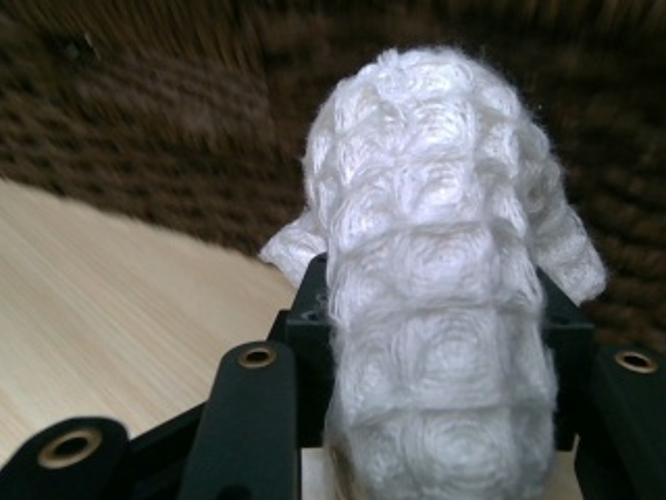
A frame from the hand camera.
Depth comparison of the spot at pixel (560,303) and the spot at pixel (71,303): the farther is the spot at pixel (71,303).
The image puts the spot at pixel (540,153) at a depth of 7.8cm.
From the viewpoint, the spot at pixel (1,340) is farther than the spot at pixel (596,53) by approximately 10.7cm.
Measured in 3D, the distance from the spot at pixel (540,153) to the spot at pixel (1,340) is 19.9cm.
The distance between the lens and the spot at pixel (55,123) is 18.0cm.
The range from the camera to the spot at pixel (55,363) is 17.3cm.
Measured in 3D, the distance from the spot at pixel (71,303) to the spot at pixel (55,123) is 6.9cm.
